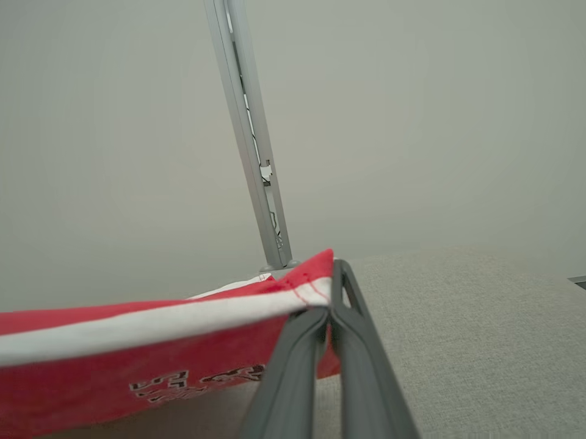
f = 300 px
What distance is there between the spot at pixel 564,19 and the spot at pixel 5,163 in m?
Answer:
1.246
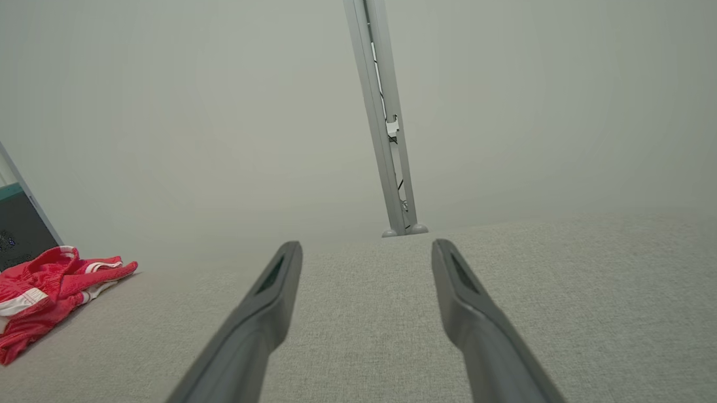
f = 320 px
What distance is there between the spot at pixel 244,362 and the spot at pixel 155,80 in m?
Answer:
0.839
